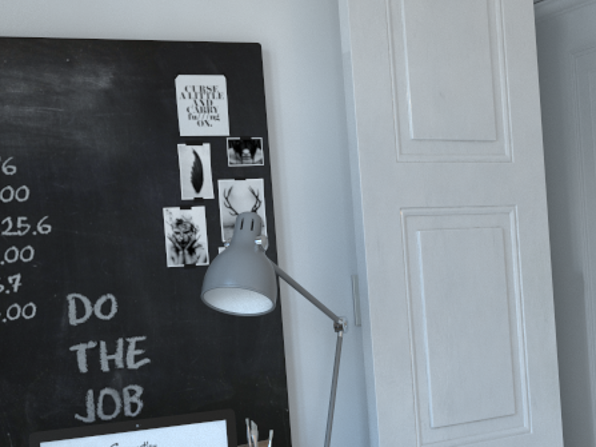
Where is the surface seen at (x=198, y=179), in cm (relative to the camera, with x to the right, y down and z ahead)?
(-24, -10, 279)

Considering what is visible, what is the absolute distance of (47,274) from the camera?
8.48ft

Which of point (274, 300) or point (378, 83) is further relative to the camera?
point (378, 83)

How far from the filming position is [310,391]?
9.70 ft

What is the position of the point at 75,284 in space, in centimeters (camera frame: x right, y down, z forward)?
(-50, 14, 262)

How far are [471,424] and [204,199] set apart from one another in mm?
912

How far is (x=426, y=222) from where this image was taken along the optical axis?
3008 millimetres

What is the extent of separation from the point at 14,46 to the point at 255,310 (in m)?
0.81

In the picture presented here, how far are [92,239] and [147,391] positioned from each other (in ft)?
1.21

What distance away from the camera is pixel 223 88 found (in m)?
2.85

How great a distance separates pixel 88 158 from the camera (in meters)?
2.66

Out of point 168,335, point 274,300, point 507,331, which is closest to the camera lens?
point 274,300

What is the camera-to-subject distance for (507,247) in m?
3.19

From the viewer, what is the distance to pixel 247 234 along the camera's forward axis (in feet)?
7.78

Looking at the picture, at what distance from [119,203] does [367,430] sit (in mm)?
892

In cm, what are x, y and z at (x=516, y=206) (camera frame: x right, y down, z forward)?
(57, -4, 321)

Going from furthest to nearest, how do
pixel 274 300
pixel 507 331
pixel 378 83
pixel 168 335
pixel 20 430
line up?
pixel 507 331 → pixel 378 83 → pixel 168 335 → pixel 20 430 → pixel 274 300

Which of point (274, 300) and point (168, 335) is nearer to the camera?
point (274, 300)

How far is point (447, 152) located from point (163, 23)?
791mm

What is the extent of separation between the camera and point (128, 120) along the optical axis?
2.72 m

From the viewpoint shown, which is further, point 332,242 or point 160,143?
point 332,242

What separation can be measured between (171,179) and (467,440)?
101 centimetres

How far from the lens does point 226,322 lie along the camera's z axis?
2.80 meters
